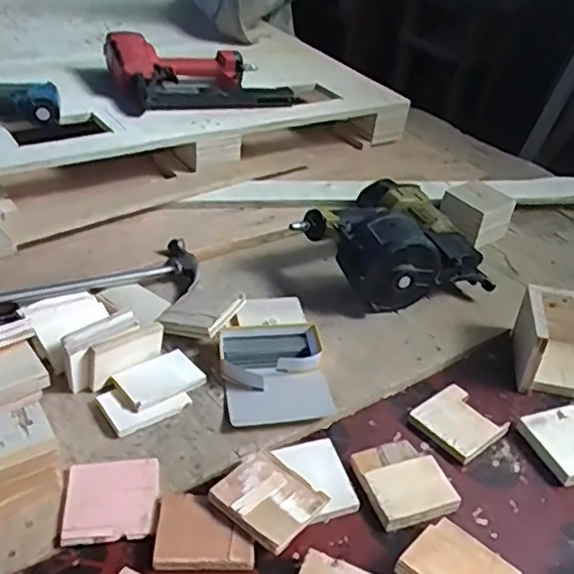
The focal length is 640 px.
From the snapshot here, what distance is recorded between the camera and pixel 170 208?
102.1 cm

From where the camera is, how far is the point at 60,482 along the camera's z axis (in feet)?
2.040

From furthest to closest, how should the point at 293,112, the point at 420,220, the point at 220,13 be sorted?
the point at 220,13
the point at 293,112
the point at 420,220

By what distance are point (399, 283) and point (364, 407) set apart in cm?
19.0

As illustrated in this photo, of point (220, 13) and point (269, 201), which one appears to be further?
point (220, 13)

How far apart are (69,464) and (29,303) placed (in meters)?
0.225

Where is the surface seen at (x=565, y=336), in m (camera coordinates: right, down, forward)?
(0.383, 0.068, 0.872)

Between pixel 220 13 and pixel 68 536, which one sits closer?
pixel 68 536

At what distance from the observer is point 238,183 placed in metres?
1.122

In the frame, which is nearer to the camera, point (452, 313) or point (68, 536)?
point (68, 536)

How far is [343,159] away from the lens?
48.82 inches

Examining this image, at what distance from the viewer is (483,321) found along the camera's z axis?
915mm

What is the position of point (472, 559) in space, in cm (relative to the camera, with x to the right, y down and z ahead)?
(17.3, 25.4, 59.5)

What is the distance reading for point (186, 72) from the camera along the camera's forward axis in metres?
1.248

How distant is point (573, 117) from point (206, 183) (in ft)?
4.963

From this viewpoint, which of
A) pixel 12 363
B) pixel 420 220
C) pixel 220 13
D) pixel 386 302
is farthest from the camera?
pixel 220 13

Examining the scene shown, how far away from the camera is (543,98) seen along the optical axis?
2228 millimetres

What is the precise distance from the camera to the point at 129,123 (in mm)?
1071

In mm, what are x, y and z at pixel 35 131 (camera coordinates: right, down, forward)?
(-399, -248, 1031)

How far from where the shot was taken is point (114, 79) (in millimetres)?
1176

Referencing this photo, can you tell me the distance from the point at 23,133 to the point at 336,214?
51.3 cm

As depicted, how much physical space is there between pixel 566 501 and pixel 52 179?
0.814m

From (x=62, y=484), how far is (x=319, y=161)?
30.89 inches
